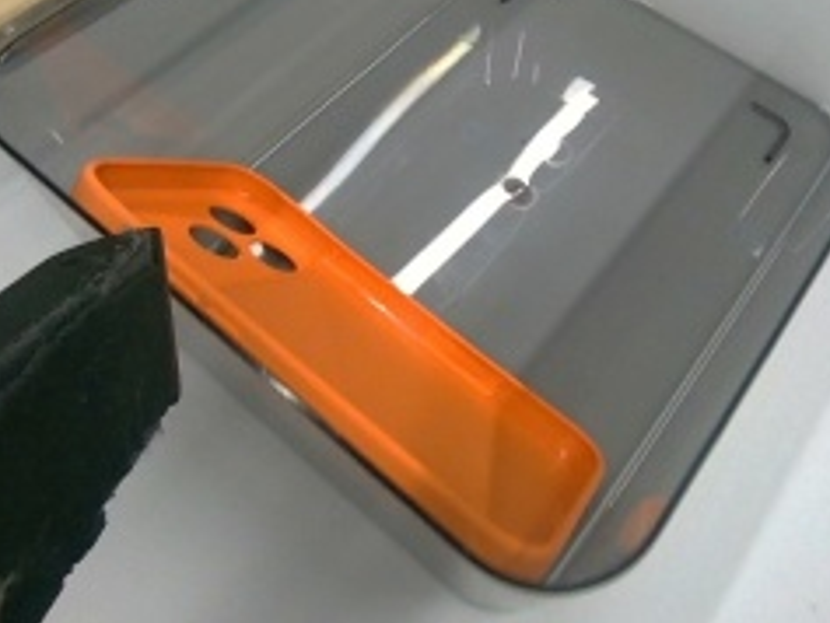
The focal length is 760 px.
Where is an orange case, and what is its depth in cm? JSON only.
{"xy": [485, 456], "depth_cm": 21.6}
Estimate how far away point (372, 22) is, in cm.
31.1
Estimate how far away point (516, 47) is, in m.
0.31
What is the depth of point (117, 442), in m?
0.07
